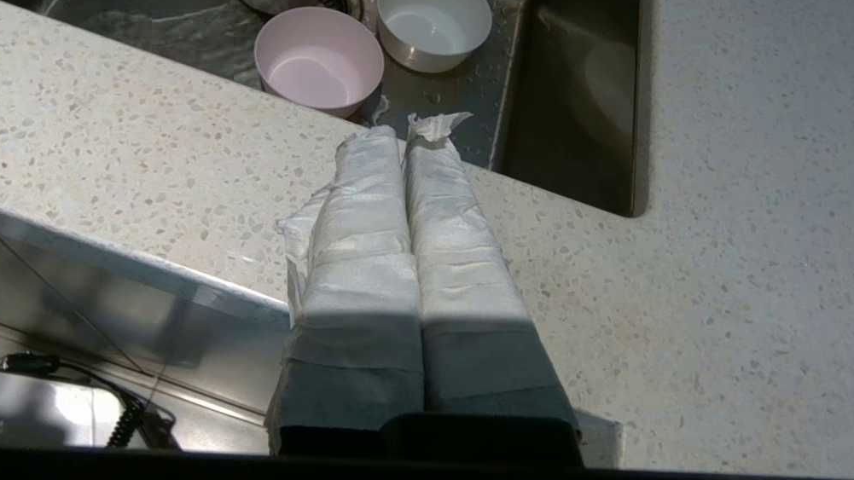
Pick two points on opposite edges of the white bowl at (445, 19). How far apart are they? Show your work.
Actual size ~ 11.9 cm
Edge pixels: (378, 19), (490, 19)
Size in the image = 490 - 378 = 112 px
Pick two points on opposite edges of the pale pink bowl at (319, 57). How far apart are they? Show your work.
Actual size ~ 12.5 cm
Edge pixels: (257, 37), (381, 78)
Size in the image = sqrt((381 - 257)**2 + (78 - 37)**2) = 131 px
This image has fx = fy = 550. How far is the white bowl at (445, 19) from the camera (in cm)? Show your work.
Depth = focal length * actual size / size in the image = 550 * 11.9 / 112 = 58.4 cm
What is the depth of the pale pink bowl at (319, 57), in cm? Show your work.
Depth = focal length * actual size / size in the image = 550 * 12.5 / 131 = 52.5 cm
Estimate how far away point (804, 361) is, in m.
0.25
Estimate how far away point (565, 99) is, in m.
0.44
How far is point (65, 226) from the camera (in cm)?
22.3
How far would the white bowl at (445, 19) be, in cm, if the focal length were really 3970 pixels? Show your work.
Depth = focal length * actual size / size in the image = 3970 * 11.9 / 112 = 421.8 cm
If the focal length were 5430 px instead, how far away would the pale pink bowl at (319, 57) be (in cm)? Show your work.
Depth = focal length * actual size / size in the image = 5430 * 12.5 / 131 = 518.1 cm
